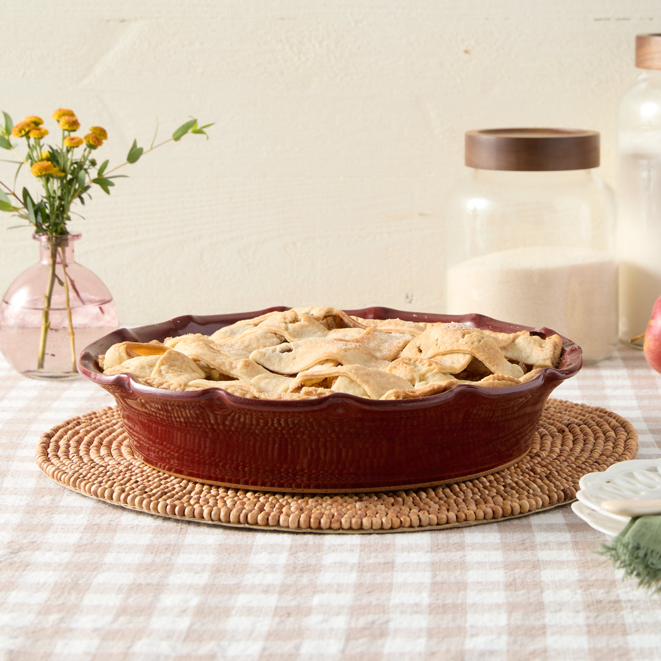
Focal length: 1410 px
Regardless of how they appear in the image, the bigger of the woven rattan placemat and the baked pie is the woven rattan placemat.
Width-wise, the glass storage jar at [534, 235] comes in at 13.6 centimeters.
Measured end to end, the glass storage jar at [534, 235] is approximately 19.1 centimeters.
